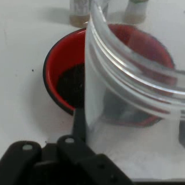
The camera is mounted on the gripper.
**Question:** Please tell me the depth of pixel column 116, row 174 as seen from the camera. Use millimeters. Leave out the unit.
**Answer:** 114

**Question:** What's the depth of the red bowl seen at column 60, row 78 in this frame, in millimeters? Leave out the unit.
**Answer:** 421

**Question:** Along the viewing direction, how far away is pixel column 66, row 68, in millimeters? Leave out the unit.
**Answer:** 437

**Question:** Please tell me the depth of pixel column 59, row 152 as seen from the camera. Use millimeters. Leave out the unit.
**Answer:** 142

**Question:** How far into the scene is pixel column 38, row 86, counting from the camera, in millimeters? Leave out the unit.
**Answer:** 455

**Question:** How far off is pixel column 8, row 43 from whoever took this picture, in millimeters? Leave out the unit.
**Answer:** 504

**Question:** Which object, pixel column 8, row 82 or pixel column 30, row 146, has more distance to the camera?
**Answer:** pixel column 8, row 82

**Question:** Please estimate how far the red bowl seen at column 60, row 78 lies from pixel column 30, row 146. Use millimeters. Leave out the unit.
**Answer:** 282

